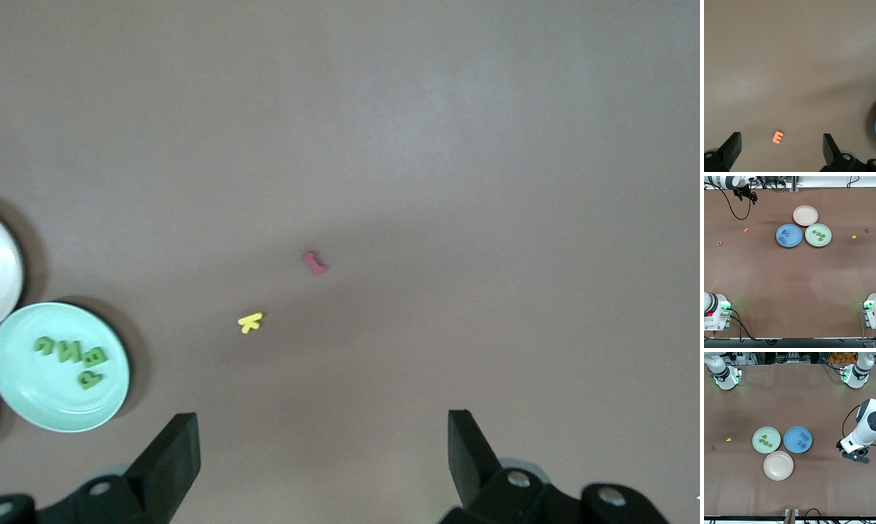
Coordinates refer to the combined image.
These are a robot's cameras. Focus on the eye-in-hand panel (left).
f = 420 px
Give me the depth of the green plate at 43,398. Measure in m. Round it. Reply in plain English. 0.62 m, roughly.
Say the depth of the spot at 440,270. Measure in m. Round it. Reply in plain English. Roughly 0.57 m.
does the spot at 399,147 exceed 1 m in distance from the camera no
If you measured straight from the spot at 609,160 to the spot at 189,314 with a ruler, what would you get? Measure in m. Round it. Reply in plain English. Just about 0.59 m.
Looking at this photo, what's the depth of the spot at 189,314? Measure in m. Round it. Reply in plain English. 0.60 m.
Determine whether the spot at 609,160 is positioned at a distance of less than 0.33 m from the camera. no
